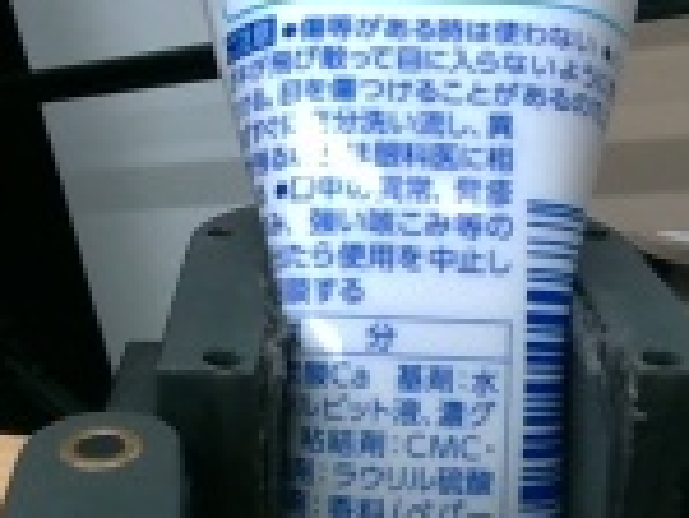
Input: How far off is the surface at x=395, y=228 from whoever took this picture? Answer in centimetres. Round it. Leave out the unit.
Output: 8
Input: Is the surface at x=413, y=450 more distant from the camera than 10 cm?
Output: no
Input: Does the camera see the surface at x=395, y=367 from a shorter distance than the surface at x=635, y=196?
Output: yes
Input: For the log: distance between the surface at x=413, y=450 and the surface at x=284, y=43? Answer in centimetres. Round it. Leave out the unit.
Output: 4
